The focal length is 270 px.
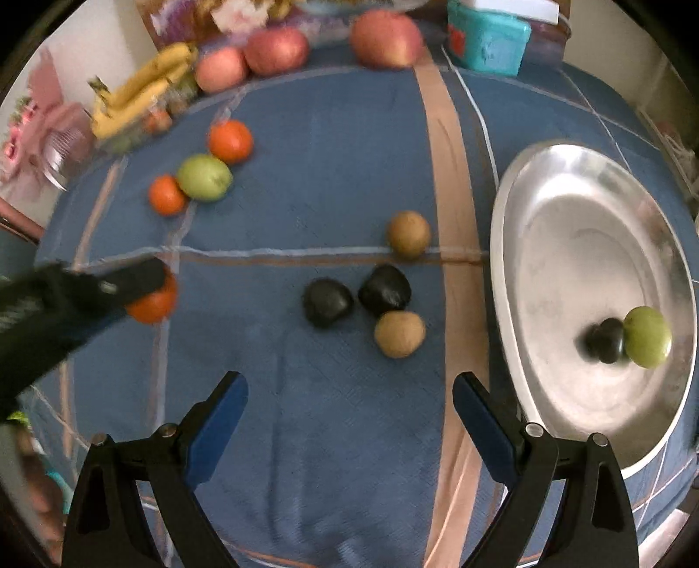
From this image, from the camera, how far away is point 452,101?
0.561ft

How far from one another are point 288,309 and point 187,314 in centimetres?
7.9

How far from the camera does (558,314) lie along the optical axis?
4.98 inches

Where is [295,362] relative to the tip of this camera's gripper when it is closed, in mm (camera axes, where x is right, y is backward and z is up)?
(-30, -15, 2)

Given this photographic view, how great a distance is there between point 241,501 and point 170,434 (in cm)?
11.1

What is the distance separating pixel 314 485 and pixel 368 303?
0.107m

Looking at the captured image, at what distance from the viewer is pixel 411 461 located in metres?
0.122

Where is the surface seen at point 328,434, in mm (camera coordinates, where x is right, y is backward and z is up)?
(-11, -132, -73)

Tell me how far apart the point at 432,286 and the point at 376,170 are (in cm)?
8.6

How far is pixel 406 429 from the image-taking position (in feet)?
0.416

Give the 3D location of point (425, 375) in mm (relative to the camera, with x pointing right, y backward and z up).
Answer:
(40, -132, -39)

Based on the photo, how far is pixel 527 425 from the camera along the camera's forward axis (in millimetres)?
65

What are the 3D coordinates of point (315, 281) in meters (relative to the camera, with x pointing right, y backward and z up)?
(-0.017, -0.141, 0.009)

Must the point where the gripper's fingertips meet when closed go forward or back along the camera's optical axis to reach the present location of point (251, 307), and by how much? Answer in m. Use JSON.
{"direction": "forward", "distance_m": 0.027}

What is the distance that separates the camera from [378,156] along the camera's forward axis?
0.167 m

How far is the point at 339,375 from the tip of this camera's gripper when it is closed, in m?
0.012

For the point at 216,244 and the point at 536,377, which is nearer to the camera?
the point at 536,377

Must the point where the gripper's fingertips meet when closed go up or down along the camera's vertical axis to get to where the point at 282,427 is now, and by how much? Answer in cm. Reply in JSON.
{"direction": "down", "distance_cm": 3.6}

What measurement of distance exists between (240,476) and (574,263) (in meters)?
0.256

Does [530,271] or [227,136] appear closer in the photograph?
[530,271]

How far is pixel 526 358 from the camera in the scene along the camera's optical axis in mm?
121

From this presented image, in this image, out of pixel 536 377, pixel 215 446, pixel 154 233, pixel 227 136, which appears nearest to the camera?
pixel 215 446

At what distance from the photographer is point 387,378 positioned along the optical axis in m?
0.135

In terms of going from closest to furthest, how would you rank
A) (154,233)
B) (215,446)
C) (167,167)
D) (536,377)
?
(215,446) → (536,377) → (154,233) → (167,167)

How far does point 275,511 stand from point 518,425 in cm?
14.5

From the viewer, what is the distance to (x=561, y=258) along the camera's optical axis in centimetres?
13.3

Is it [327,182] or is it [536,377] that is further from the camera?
[327,182]
